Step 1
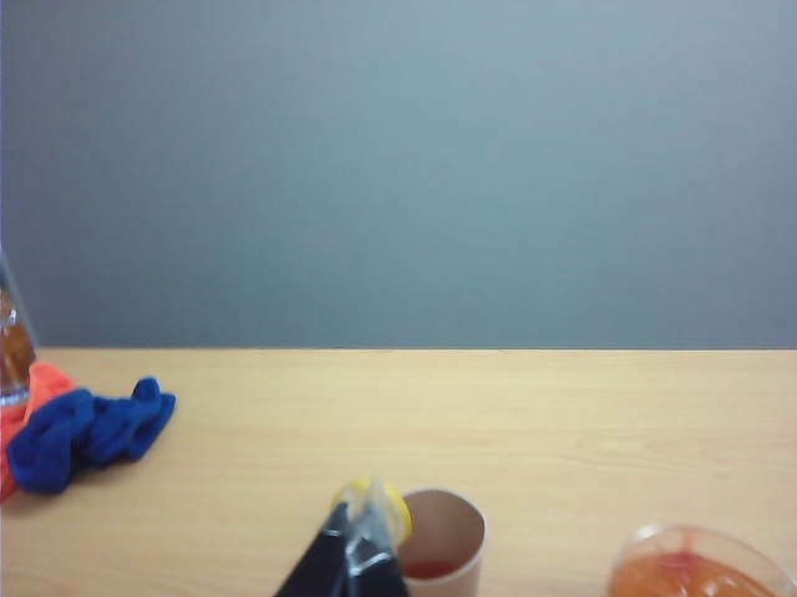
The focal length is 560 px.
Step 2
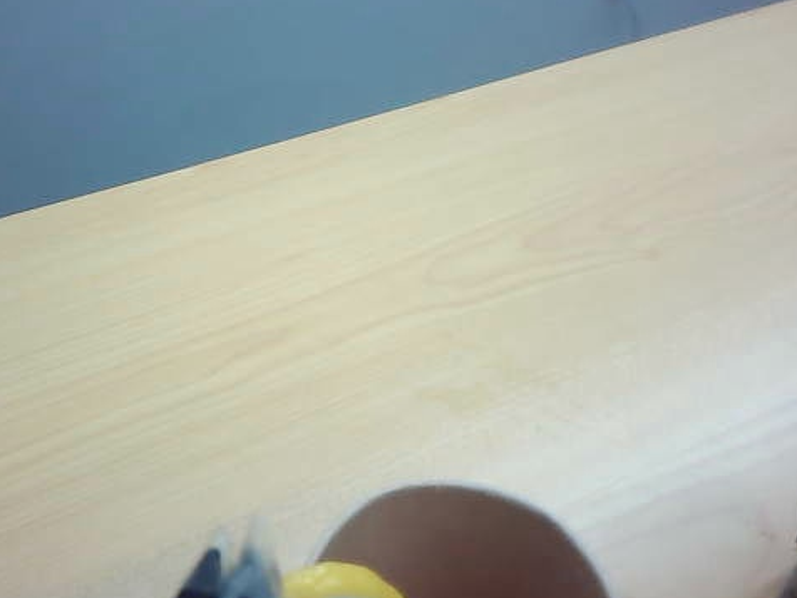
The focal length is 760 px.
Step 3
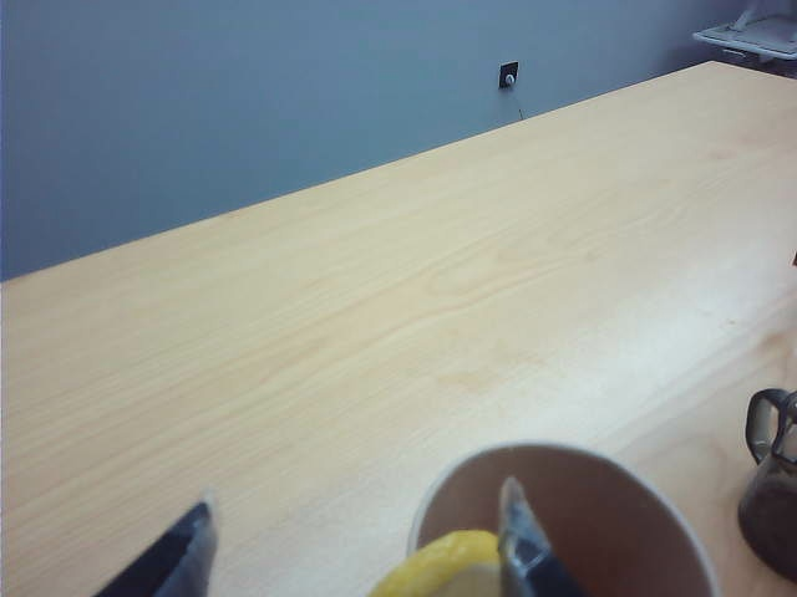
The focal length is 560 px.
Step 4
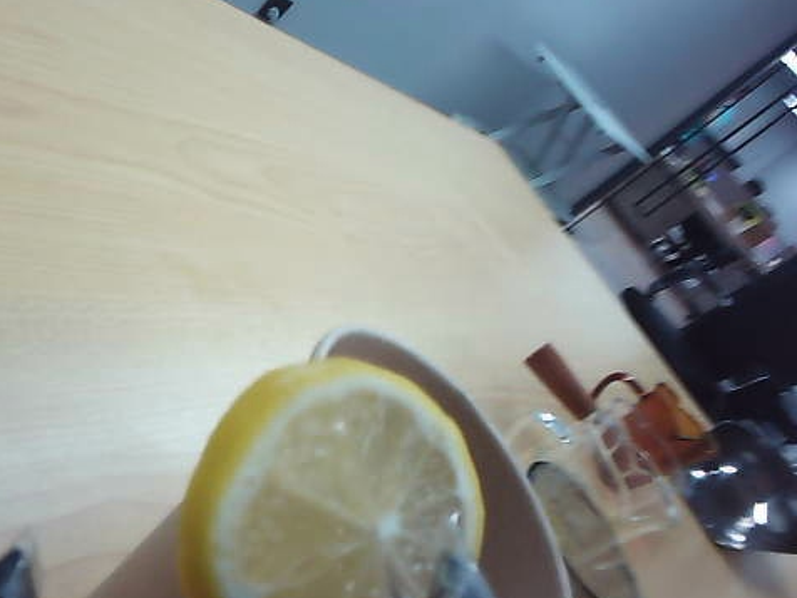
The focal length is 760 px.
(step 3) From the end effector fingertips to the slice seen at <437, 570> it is 28 millimetres.
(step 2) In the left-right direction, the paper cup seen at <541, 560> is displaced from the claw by 70 millimetres right.
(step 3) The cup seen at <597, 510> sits 169 millimetres from the camera.
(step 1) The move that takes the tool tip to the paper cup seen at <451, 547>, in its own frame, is 36 millimetres right, 260 millimetres down and 195 millimetres forward.
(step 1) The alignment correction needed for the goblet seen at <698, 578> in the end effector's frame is 115 millimetres right and 112 millimetres down.
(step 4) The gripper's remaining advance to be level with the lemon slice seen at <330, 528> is 15 millimetres.
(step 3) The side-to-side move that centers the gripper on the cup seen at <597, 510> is 65 millimetres right.
